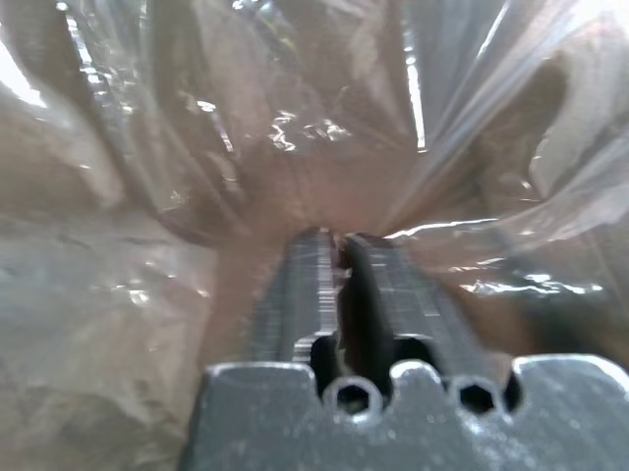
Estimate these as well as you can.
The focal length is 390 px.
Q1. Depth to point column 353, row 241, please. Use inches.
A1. Approximately 3.5in

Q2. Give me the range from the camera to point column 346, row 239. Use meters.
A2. Approximately 0.093m

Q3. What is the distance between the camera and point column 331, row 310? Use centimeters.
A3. Approximately 6.8cm

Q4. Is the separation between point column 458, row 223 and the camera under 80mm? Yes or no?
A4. No

